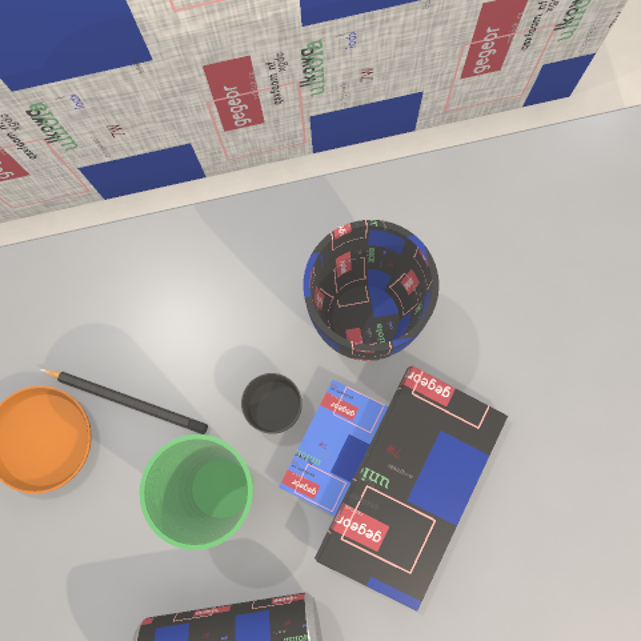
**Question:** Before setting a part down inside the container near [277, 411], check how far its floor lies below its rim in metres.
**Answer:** 0.024

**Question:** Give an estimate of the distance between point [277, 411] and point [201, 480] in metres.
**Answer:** 0.077

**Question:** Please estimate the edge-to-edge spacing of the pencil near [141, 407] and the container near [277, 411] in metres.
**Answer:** 0.032

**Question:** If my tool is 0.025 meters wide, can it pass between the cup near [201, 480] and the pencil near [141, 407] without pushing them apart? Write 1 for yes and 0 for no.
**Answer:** 0

